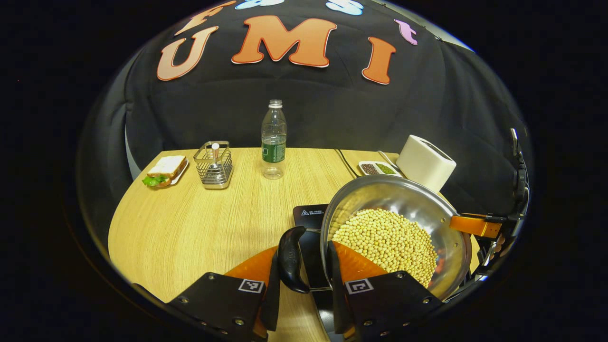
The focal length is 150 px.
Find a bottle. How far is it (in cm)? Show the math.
Location: (273, 124)
Edge pixels: (261, 139), (286, 139)
Apparent size = 286 - 261 = 25 px
Real size: about 6.2 cm
Distance from the camera = focal length * real size / apparent size = 150 * 6.2 / 25 = 37.2 cm
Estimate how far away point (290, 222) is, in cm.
30.2
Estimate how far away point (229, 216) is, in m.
0.293
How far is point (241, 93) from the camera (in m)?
0.472
